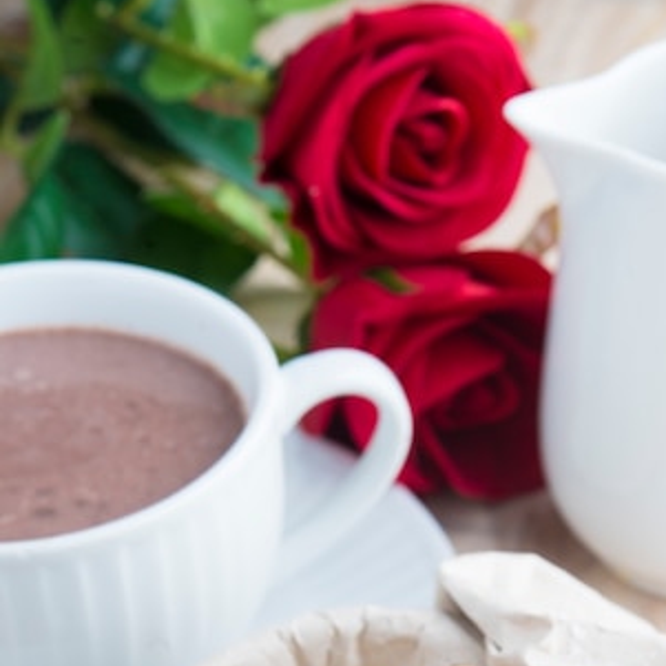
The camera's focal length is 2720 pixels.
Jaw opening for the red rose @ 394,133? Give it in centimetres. 6.7
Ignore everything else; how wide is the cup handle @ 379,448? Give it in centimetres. 2.9
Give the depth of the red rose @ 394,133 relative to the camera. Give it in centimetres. 64.0
